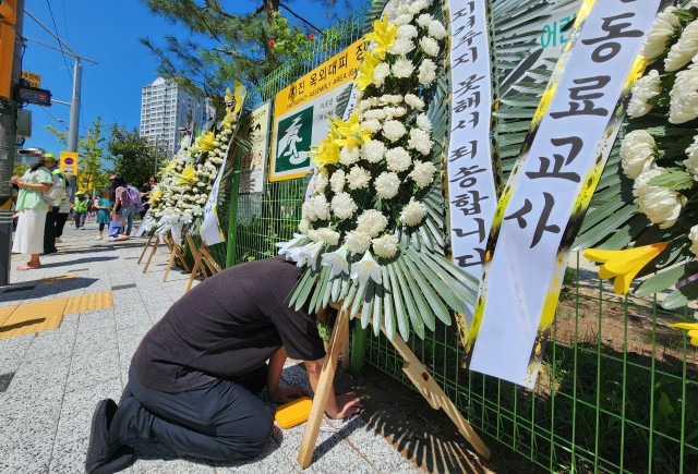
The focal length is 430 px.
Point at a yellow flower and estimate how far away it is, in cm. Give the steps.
Position in the image: (624, 263)
Edges: (599, 269), (665, 247)
Apparent span = √((665 − 599)² + (269 − 247)²) = 70 px
True span ≈ 12.7 cm
Distance from the camera = focal length × true span ÷ apparent span = 430 × 12.7 ÷ 70 = 78.0 cm
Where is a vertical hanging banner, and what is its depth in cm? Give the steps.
Position in the image: (212, 204)
Edges: (207, 243), (240, 84)
Apparent span = √((240 − 207)² + (243 − 84)²) = 162 px
True span ≈ 110.9 cm
Distance from the camera = focal length × true span ÷ apparent span = 430 × 110.9 ÷ 162 = 294.4 cm
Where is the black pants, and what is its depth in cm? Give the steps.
Position in the image: (194, 421)
Edges: (113, 418), (271, 425)
Apparent span = √((271 − 113)² + (425 − 418)²) = 158 px
True span ≈ 48.6 cm
Distance from the camera = focal length × true span ÷ apparent span = 430 × 48.6 ÷ 158 = 132.3 cm
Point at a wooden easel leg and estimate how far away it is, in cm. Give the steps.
Position in the image: (323, 389)
Edges: (301, 466), (346, 310)
Apparent span = √((346 − 301)² + (466 − 310)²) = 162 px
True span ≈ 48.3 cm
Distance from the camera = focal length × true span ÷ apparent span = 430 × 48.3 ÷ 162 = 128.2 cm
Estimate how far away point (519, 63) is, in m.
1.202
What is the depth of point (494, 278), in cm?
106.2
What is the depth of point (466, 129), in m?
1.210
